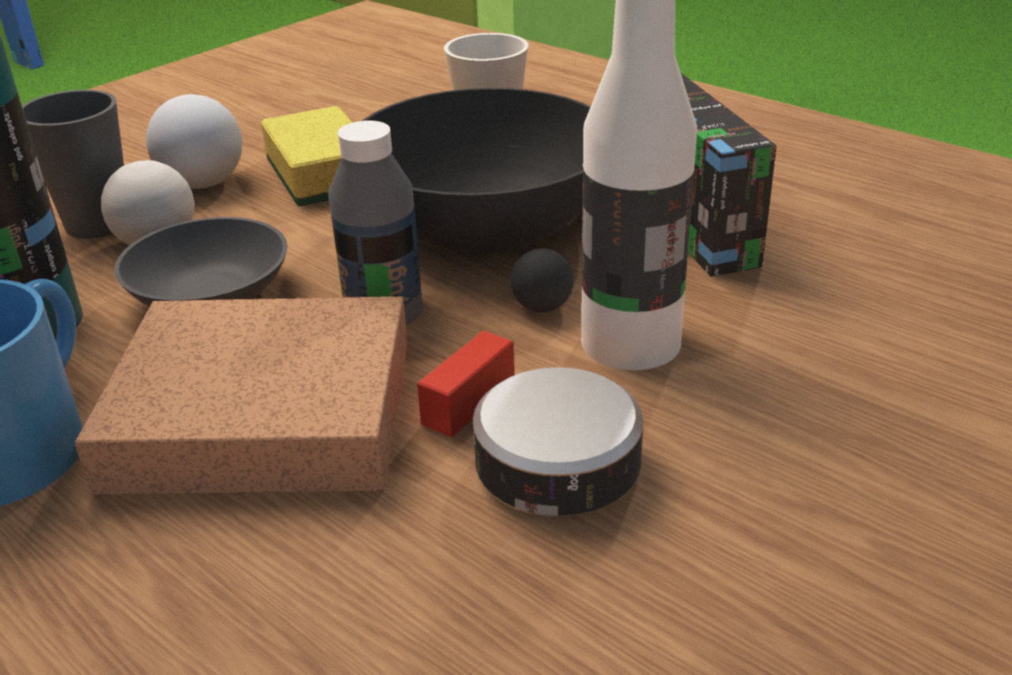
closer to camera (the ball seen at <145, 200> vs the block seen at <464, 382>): The block.
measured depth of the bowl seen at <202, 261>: 723 millimetres.
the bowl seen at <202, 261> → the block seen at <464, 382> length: 258 millimetres.
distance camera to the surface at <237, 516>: 522 millimetres.
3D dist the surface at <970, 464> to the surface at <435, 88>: 638 millimetres.
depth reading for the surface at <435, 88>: 1010 millimetres.
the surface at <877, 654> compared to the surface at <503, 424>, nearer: The surface at <877, 654>.
